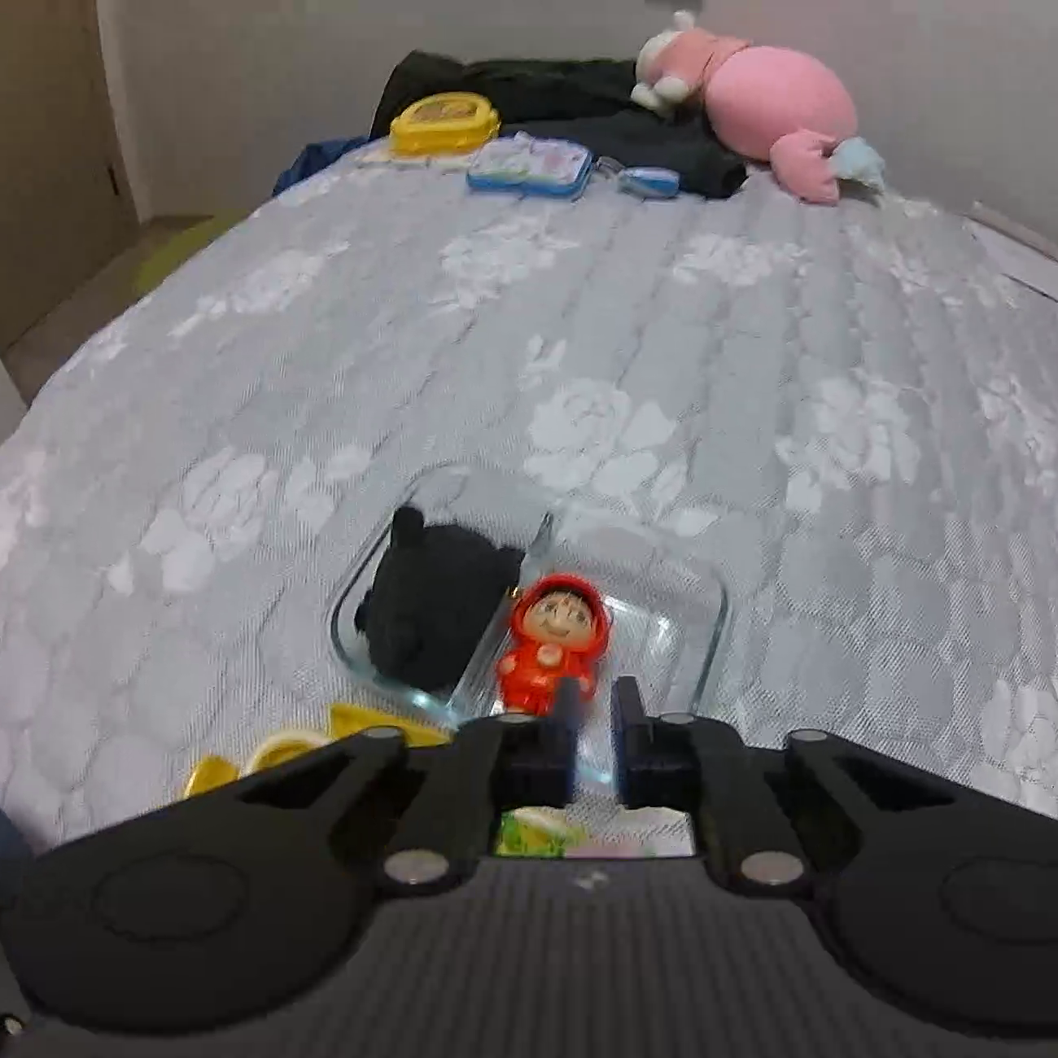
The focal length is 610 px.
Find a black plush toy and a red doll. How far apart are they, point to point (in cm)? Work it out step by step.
Black plush toy: at (440, 582), depth ~ 28.3 cm
Red doll: at (558, 618), depth ~ 29.9 cm
Gap in the image plane ~ 5.9 cm
Depth gap = 29.9 - 28.3 = 1.6 cm
Straight-line distance = sqrt(gap in the image plane**2 + depth gap**2) = sqrt(5.9**2 + 1.6**2) = 6.1 cm
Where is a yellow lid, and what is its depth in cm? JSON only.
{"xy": [450, 123], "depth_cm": 69.2}
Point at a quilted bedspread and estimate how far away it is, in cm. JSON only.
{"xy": [942, 494], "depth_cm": 44.1}
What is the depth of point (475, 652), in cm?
28.6
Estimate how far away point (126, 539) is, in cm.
33.8
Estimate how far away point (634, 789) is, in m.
0.096
